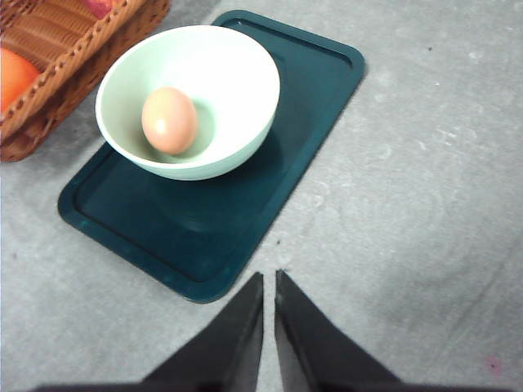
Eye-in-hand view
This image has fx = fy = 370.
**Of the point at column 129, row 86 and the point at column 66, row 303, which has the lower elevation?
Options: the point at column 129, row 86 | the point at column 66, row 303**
the point at column 66, row 303

